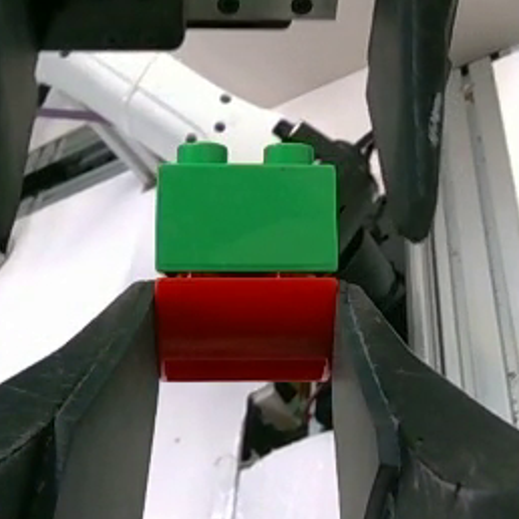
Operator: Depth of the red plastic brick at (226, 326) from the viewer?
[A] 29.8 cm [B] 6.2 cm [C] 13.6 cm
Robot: [C] 13.6 cm
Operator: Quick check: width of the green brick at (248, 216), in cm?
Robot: 1.9 cm
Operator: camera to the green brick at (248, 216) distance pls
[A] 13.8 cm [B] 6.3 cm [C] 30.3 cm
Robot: [A] 13.8 cm
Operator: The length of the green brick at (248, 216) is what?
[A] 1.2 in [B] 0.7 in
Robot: [A] 1.2 in
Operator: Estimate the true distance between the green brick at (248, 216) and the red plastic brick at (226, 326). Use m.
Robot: 0.019 m
